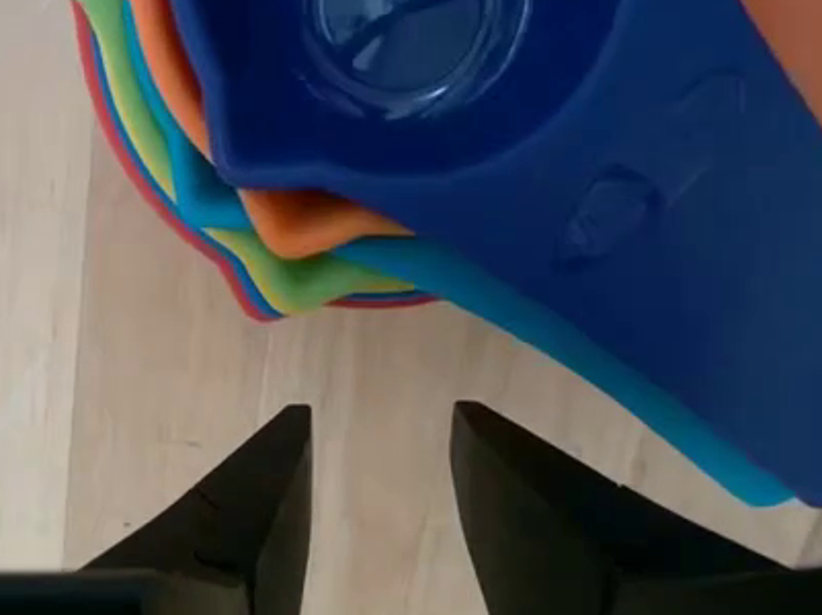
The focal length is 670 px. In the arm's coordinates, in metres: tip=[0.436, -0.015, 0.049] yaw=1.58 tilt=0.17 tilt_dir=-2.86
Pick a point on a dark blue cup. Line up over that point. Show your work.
Dark blue cup: pixel (486, 72)
Going straight down, the gripper lands at: (378, 366)
Offset right in the picture ≈ 0.009 m
Offset up in the picture ≈ 0.052 m
Picture right, in the arm's axes = (cos(yaw), sin(yaw)) = (cos(1.58), sin(1.58)) = (-0.009, 1.000)
Picture up, in the arm's axes = (-sin(yaw), cos(yaw)) = (-1.000, -0.009)
Move = offset right × picture right + offset up × picture up = 0.009 × (-0.009, 1.000) + 0.052 × (-1.000, -0.009) = (-0.052, 0.009) m
Target = tip + move = (0.436, -0.015) + (-0.052, 0.009) = (0.384, -0.006) m
Length of the move = √((-0.052)² + 0.009²) = 0.053 m
Lined up before the move (within 0.02 m)? 0.053 ≥ 0.02, so no
